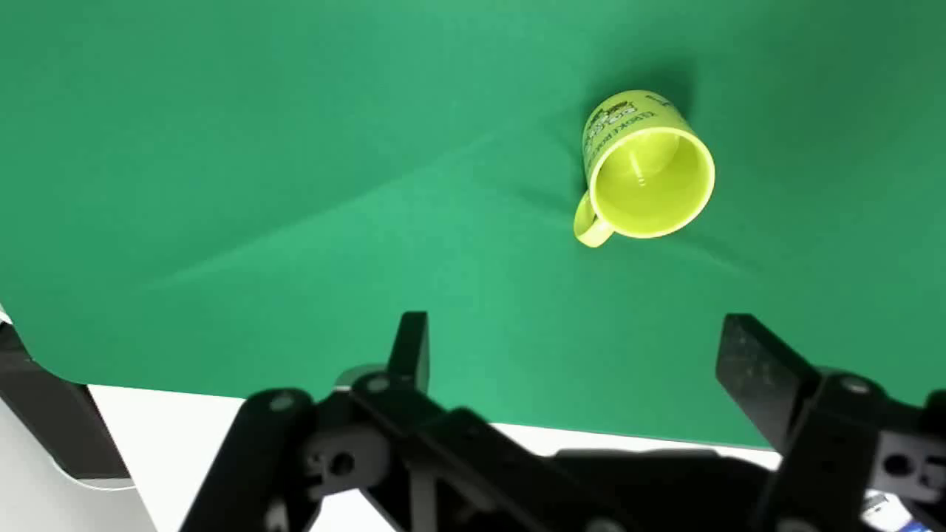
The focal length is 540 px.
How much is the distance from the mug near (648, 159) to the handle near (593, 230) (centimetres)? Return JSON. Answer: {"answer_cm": 9.0}
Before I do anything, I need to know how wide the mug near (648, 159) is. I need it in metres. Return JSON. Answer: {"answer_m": 0.090}
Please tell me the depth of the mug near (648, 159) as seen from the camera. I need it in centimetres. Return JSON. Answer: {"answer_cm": 46.5}
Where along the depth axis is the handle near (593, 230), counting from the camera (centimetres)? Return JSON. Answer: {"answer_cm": 43.1}
